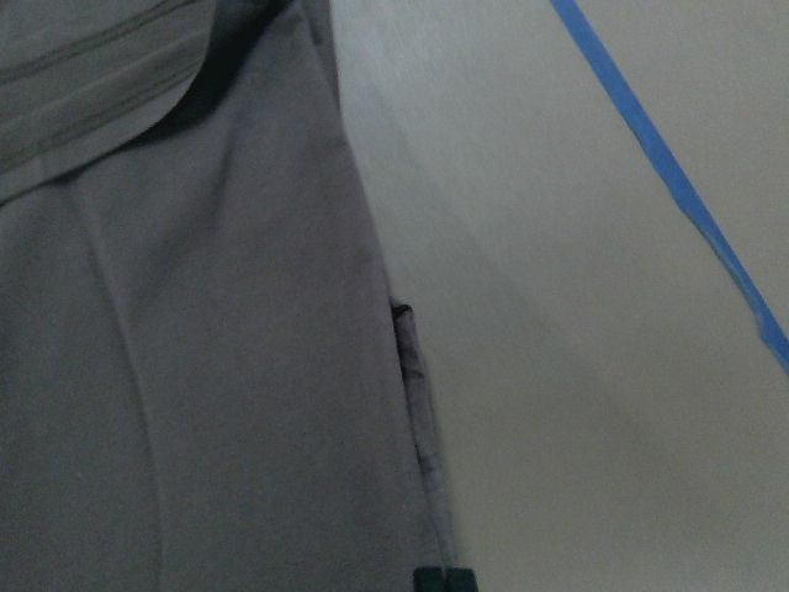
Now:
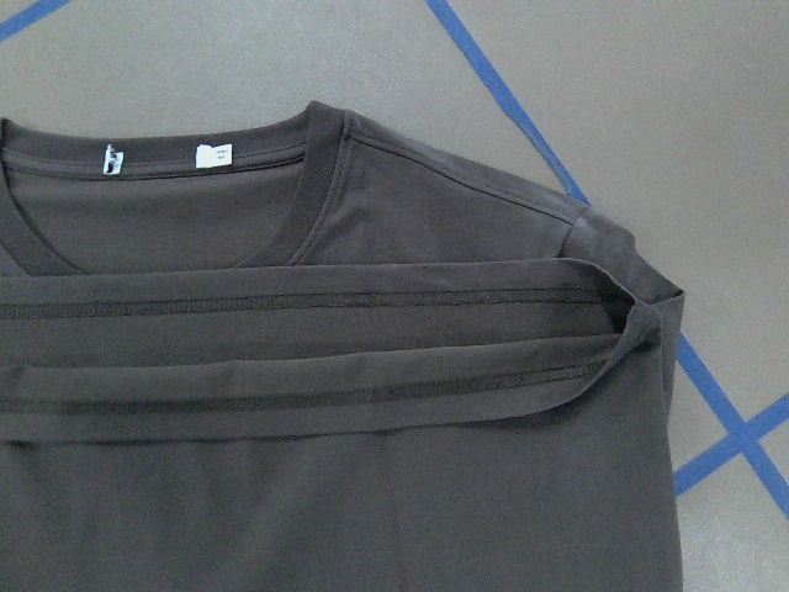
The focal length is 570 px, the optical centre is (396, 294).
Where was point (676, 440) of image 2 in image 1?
out of view
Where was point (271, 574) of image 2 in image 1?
out of view
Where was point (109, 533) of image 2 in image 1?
out of view
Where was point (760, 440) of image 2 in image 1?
out of view
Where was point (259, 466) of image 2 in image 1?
out of view
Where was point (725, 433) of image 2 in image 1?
out of view
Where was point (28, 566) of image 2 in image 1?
out of view
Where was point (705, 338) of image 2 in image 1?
out of view
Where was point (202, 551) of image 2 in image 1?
out of view
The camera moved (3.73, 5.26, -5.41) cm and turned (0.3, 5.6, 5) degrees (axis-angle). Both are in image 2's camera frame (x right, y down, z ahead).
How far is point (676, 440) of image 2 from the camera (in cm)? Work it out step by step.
Match in image 1: out of view, so can't triangulate
Estimated depth ≈ 28.4 cm
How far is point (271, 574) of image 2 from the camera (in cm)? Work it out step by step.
Match in image 1: out of view, so can't triangulate
Estimated depth ≈ 27.4 cm
